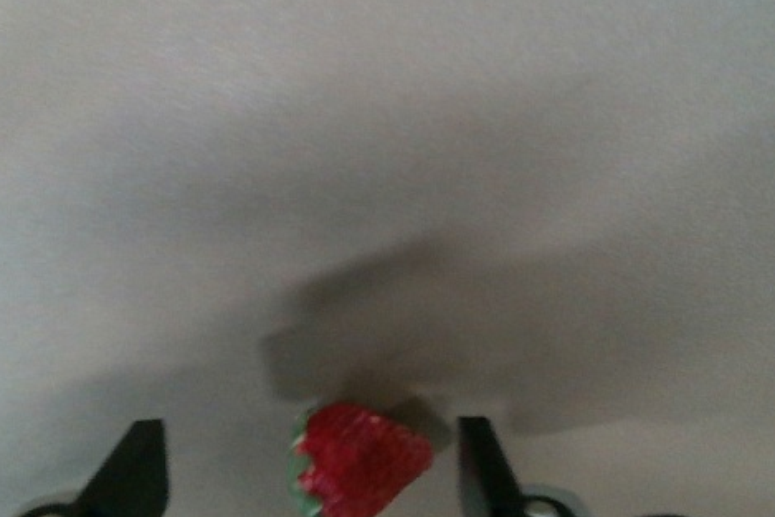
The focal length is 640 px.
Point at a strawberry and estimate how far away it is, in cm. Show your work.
Pixel: (361, 463)
Opposite edges: (299, 503), (391, 418)
Size in pixels = sqrt((391 - 299)**2 + (503 - 418)**2) = 125 px
Actual size ~ 3.2 cm
Depth = focal length * actual size / size in pixels = 640 * 3.2 / 125 = 16.4 cm
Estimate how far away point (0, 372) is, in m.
0.20
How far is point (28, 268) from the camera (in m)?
0.19
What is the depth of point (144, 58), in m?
0.16
